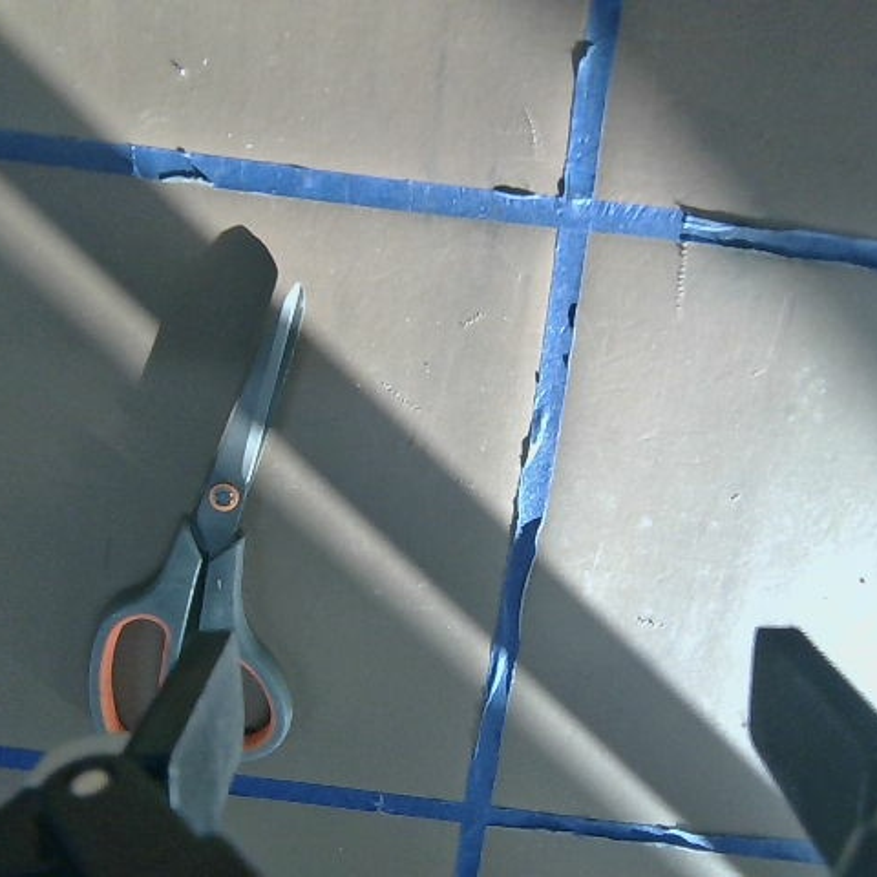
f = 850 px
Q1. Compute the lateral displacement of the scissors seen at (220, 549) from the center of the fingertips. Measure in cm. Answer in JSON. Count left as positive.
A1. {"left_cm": 9.1}

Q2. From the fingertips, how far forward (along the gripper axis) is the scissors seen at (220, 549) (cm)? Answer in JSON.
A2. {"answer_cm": 14.0}

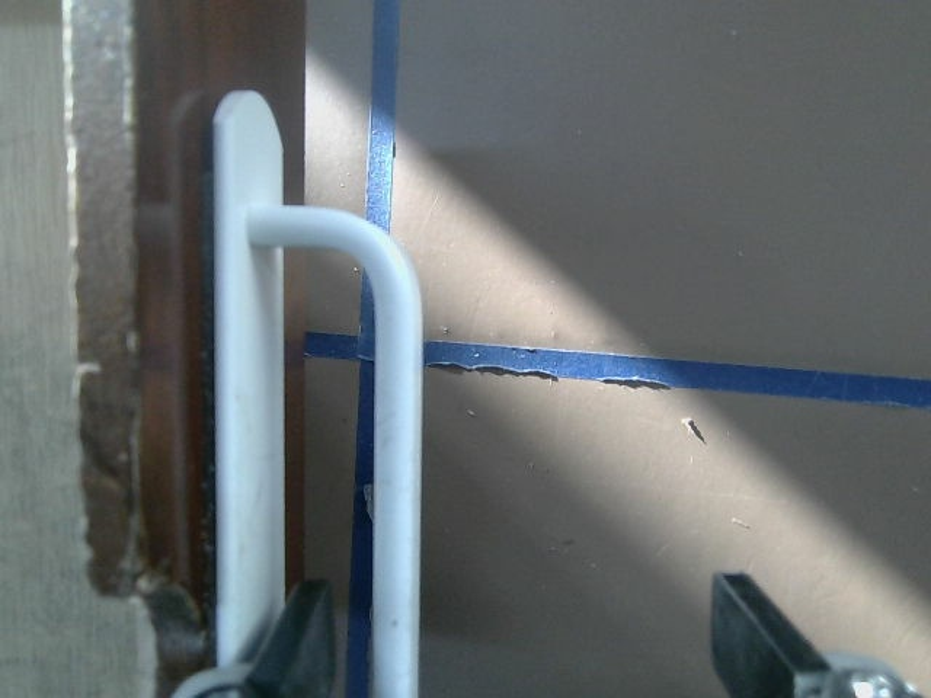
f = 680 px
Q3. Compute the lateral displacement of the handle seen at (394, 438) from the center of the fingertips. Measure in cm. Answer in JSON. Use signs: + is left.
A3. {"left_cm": 2.5}

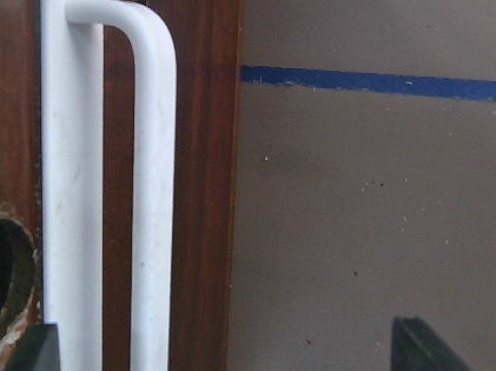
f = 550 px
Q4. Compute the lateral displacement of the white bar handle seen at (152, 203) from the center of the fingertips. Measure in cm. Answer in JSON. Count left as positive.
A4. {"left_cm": 2.0}

